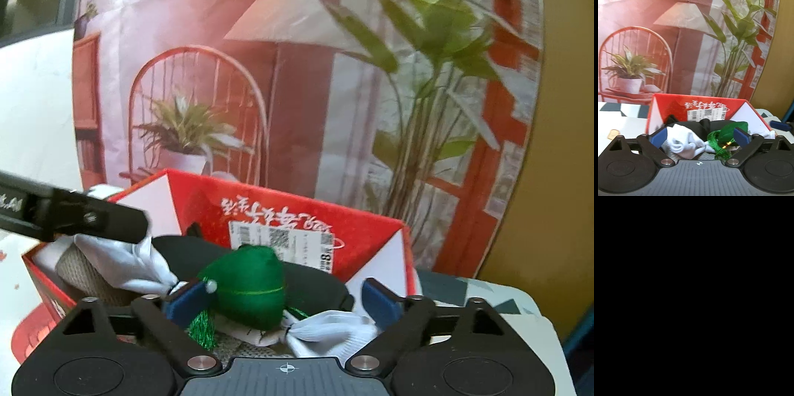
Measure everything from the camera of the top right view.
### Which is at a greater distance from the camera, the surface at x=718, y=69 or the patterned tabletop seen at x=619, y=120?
the surface at x=718, y=69

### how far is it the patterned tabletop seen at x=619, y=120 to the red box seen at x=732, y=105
~40.8 cm

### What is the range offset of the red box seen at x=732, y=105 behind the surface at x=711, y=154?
~14.9 cm

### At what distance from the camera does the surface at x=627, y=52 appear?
~43.0 cm

